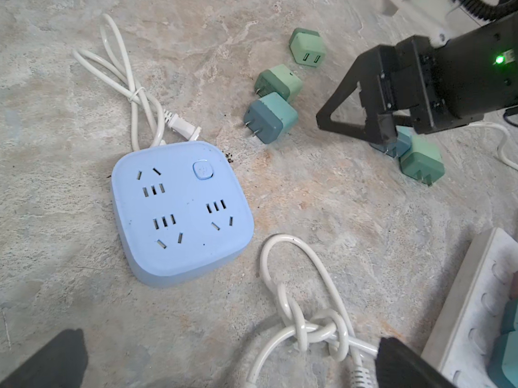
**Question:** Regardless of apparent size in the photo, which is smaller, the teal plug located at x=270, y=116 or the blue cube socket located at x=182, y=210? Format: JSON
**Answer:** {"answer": "teal plug"}

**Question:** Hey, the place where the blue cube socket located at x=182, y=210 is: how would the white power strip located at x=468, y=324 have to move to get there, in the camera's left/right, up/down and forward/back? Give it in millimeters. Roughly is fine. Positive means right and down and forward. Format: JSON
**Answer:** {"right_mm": -231, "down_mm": -90, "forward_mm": -24}

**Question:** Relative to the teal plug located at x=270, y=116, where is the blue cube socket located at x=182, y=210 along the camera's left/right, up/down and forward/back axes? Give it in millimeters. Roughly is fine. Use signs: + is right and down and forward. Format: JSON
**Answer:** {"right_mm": -77, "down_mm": 79, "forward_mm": -96}

